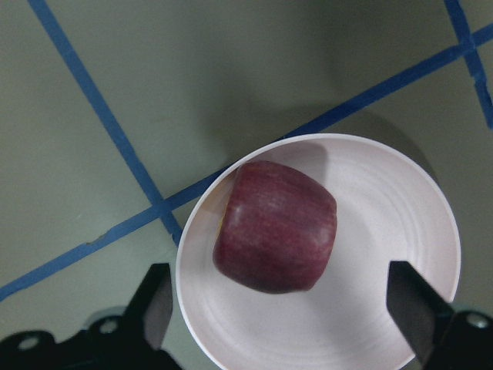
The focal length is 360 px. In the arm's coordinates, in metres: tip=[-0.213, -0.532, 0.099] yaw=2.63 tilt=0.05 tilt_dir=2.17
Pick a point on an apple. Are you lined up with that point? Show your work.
Apple: at (275, 228)
Where the gripper would land: (273, 245)
Offset right in the picture ≈ 0.001 m
Offset up in the picture ≈ 0.009 m
Picture right, in the arm's axes = (cos(yaw), sin(yaw)) = (cos(2.63), sin(2.63)) = (-0.872, 0.490)
Picture up, in the arm's axes = (-sin(yaw), cos(yaw)) = (-0.490, -0.872)
Move = offset right × picture right + offset up × picture up = 0.001 × (-0.872, 0.490) + 0.009 × (-0.490, -0.872) = (-0.005, -0.007) m
Goal = tip + move = (-0.213, -0.532) + (-0.005, -0.007) = (-0.218, -0.539) m
Distance to move = √((-0.005)² + (-0.007)²) = 0.009 m
Lined up (within 0.02 m)? 0.009 < 0.02, so yes
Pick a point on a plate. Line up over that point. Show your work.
Plate: at (384, 231)
Where the gripper would land: (273, 245)
Offset right in the picture ≈ 0.087 m
Offset up in the picture ≈ -0.022 m (as if seen from straight overhead; perspective puts the point's pixel above the landing spot)
Picture right, in the arm's axes = (cos(yaw), sin(yaw)) = (cos(2.63), sin(2.63)) = (-0.872, 0.490)
Picture up, in the arm's axes = (-sin(yaw), cos(yaw)) = (-0.490, -0.872)
Move = offset right × picture right + offset up × picture up = 0.087 × (-0.872, 0.490) + (-0.022) × (-0.490, -0.872) = (-0.065, 0.062) m
Goal = tip + move = (-0.213, -0.532) + (-0.065, 0.062) = (-0.278, -0.470) m
Distance to move = √((-0.065)² + 0.062²) = 0.090 m
Lined up to begin with (within 0.02 m)? 0.090 ≥ 0.02, so no
